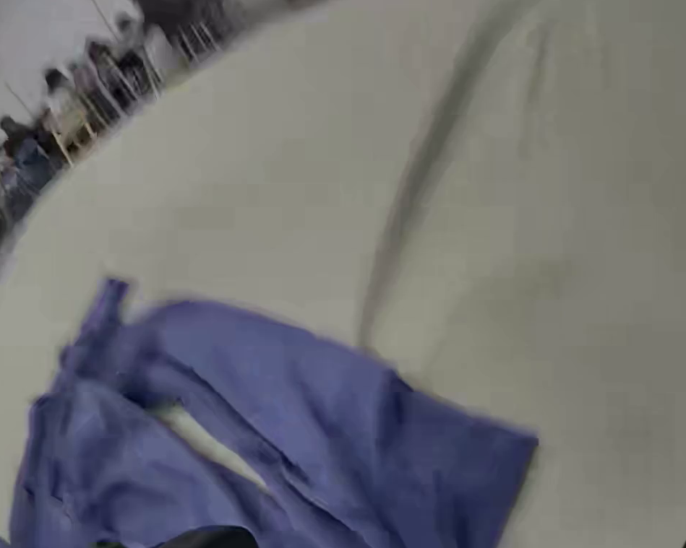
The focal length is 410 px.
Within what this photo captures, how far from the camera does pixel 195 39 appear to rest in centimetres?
424.7

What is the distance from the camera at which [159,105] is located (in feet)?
3.347

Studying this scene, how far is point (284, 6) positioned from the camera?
4.857m

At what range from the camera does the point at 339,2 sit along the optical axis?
88.2 cm

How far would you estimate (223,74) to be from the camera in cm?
86.3

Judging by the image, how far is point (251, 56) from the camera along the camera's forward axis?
2.804 feet

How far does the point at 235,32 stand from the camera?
195.34 inches

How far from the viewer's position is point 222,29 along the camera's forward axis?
465.9cm
